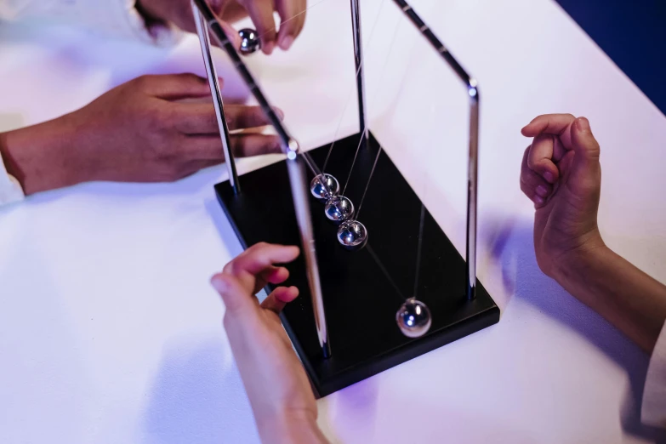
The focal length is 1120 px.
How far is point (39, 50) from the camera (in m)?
0.90
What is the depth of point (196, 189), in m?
0.81
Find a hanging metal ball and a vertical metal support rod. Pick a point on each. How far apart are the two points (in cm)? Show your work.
Hanging metal ball: pixel (413, 318), depth ~ 61.4 cm
Vertical metal support rod: pixel (472, 196), depth ~ 65.1 cm
Difference in the image plane ~ 7.7 cm
Depth difference = 65.1 - 61.4 = 3.7 cm
Total distance = sqrt(difference in the image plane**2 + depth difference**2) = sqrt(7.7**2 + 3.7**2) = 8.5 cm
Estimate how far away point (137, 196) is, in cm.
80.9
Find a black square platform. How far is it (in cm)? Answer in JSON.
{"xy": [363, 270], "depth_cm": 72.2}
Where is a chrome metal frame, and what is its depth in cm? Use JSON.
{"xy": [216, 99], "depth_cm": 73.4}
